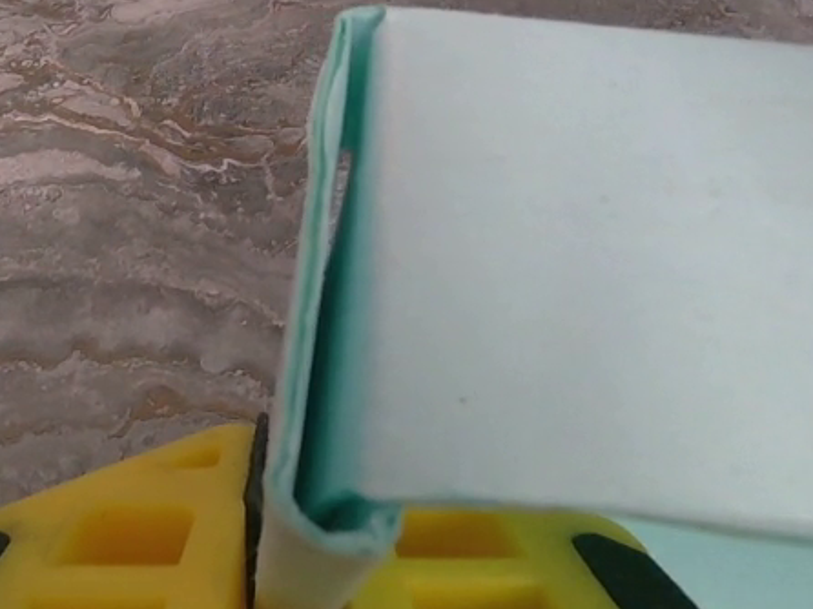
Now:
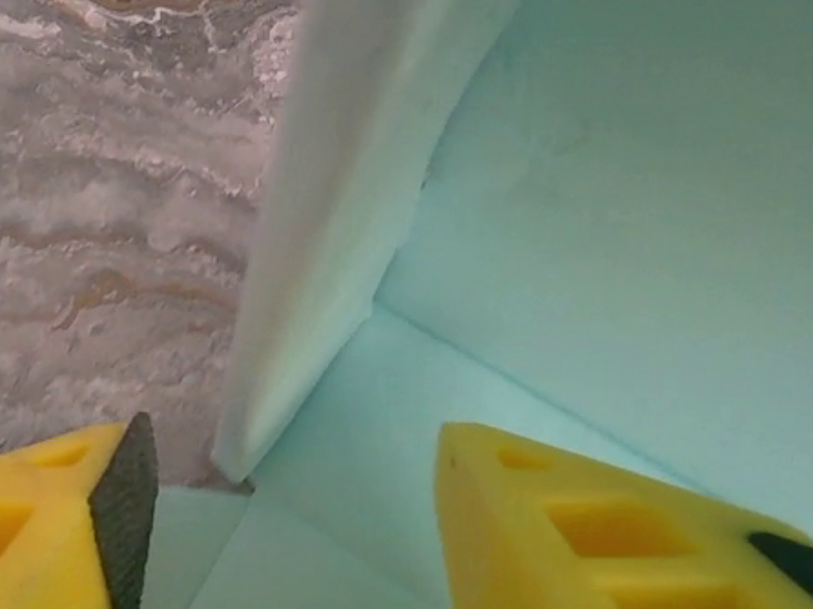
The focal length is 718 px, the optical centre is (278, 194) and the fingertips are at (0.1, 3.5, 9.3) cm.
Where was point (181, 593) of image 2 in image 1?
out of view
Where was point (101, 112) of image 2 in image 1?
[169, 246]
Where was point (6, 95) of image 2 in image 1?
[89, 228]
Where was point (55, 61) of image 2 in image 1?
[134, 200]
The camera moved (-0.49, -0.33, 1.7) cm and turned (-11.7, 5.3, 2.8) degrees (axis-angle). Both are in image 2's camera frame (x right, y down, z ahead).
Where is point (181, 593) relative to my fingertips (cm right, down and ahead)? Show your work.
In image 1: out of view, so can't triangulate
Depth ≈ 10.7 cm
Right of the camera = (x − centre x) × depth ÷ focal length = (181 − 278) × 10.7 ÷ 718 = -1.4 cm
Down from the camera = (y − centre y) × depth ÷ focal length = (593 − 194) × 10.7 ÷ 718 = 5.9 cm
From the fingertips = (right, down, depth) − fingertips = (-1.4, 5.9, 10.7) − (0.1, 3.5, 9.3) = (-1.5, 2.4, 1.4) cm
Is that point where the fingertips would close? no
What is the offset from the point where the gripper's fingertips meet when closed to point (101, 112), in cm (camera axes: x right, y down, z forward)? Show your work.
In image 1: (169, 246)
Lens distortion: small
Without the rotation = (169, 246) rotated by (11.7, -5.3, -2.8) degrees = (98, 105)
Disparity in y = 105 − 112 = -7 px, too small to triangulate
Depth ≈ 15.1 cm
Right of the camera = (x − centre x) × depth ÷ focal length = (101 − 278) × 15.1 ÷ 718 = -3.7 cm
Down from the camera = (y − centre y) × depth ÷ focal length = (112 − 194) × 15.1 ÷ 718 = -1.7 cm
From the fingertips = (right, down, depth) − fingertips = (-3.7, -1.7, 15.1) − (0.1, 3.5, 9.3) = (-3.8, -5.2, 5.8) cm
Is that point where the fingertips would close? no
